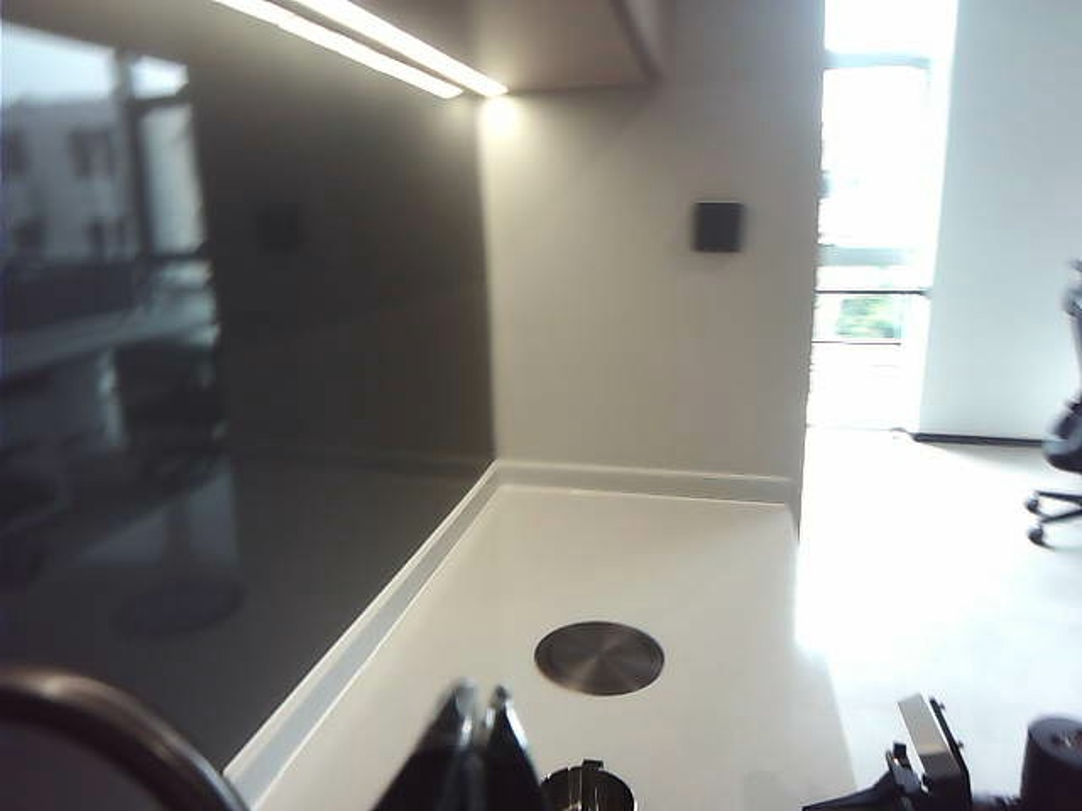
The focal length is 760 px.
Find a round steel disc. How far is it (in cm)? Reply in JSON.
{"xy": [592, 658], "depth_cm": 100.4}
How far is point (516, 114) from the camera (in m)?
1.419
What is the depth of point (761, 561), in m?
1.257
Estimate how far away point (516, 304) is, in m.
1.516
